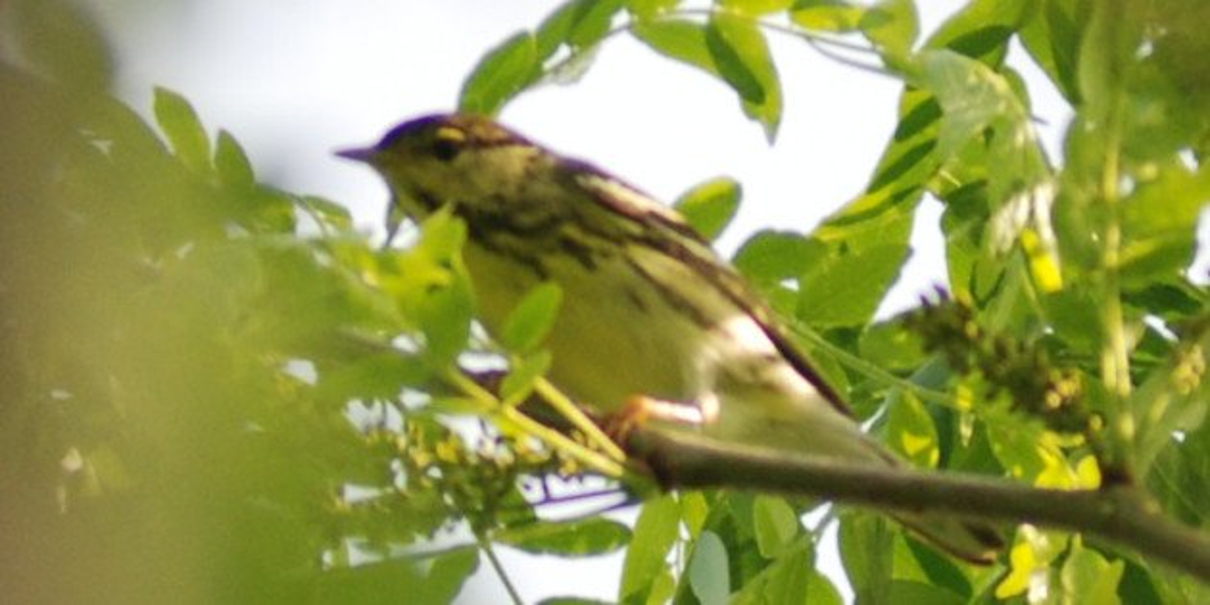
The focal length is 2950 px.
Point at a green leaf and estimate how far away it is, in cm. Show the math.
Location: (567, 536)
Opposite edges: (492, 538), (629, 536)
Size in pixels = √((629 - 492)² + (538 - 536)²) = 137 px
True size ≈ 2.1 cm
Distance from the camera = focal length × true size / size in pixels = 2950 × 2.1 / 137 = 45.2 cm
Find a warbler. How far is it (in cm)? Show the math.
Location: (627, 298)
Opposite edges: (390, 131), (990, 557)
Size in pixels = √((990 - 390)² + (557 - 131)²) = 736 px
True size ≈ 12.9 cm
Distance from the camera = focal length × true size / size in pixels = 2950 × 12.9 / 736 = 51.7 cm
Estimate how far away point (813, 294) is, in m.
0.486
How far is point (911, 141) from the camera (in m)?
0.489
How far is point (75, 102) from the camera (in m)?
0.282
